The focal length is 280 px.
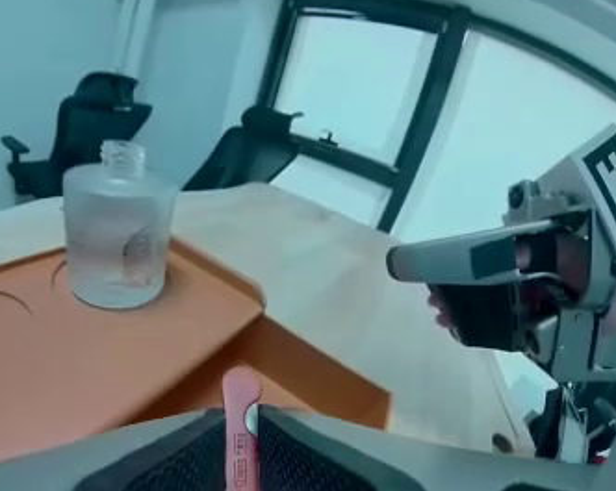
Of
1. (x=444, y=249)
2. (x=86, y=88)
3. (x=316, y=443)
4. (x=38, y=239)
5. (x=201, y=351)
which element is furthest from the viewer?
(x=86, y=88)

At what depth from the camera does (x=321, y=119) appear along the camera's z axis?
1530mm

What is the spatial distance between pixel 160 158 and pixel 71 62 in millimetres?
896

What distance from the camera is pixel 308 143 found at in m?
1.553

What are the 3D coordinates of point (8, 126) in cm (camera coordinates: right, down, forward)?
(-165.9, -76.8, 98.6)

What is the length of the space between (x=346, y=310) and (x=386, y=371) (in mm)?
107

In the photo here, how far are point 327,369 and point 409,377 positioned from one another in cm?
16.9

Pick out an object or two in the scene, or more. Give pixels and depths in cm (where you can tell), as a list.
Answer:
- jar (119, 236): 12.0 cm
- knife (240, 451)

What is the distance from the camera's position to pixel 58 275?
5.35 inches

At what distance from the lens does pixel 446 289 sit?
0.205 meters

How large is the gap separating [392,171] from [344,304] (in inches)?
45.77

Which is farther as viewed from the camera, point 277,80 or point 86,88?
point 277,80

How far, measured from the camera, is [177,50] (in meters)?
1.363

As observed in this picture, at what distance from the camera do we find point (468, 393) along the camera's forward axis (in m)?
0.325

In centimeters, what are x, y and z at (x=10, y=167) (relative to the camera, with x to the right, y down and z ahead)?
(-151.6, -47.1, 93.6)

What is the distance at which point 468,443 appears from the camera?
246 mm

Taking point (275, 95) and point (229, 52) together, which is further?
point (275, 95)

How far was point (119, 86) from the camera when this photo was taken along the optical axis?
38.49 inches
